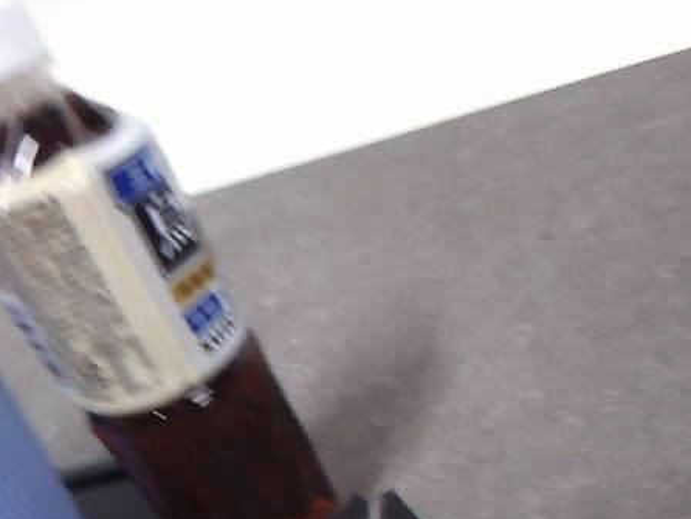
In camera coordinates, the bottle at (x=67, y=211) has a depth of 178 mm.
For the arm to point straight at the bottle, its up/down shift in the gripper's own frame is 40 mm up.
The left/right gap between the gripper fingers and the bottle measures 77 mm to the left.
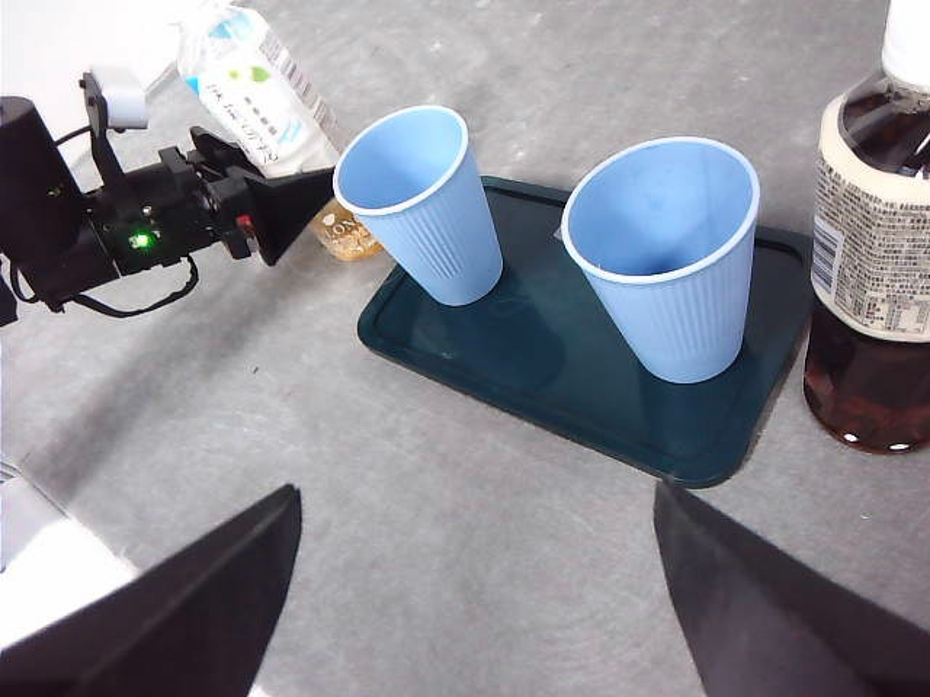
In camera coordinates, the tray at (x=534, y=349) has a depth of 401 mm.
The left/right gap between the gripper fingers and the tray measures 35 mm to the right.
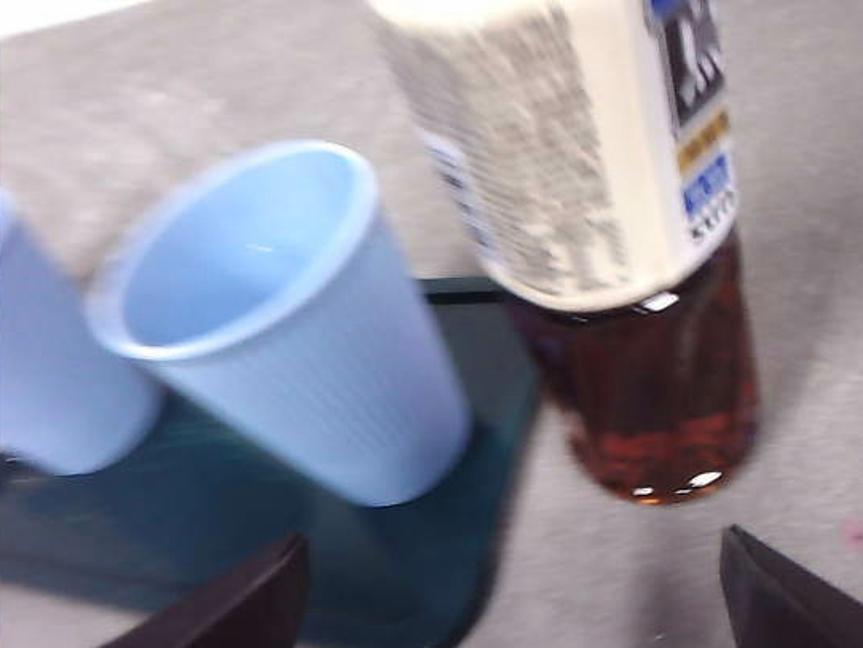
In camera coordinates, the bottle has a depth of 117 mm.
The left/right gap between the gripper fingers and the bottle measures 8 mm to the right.
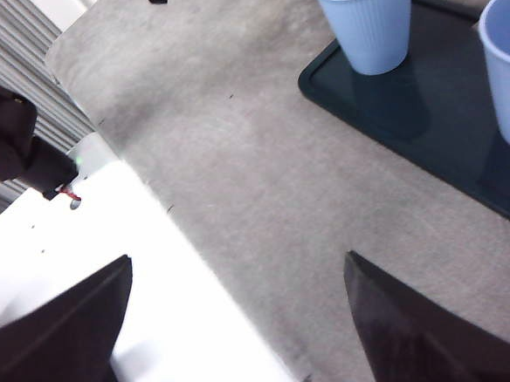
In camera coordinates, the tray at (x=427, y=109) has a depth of 352 mm.
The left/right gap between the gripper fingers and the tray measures 168 mm to the right.
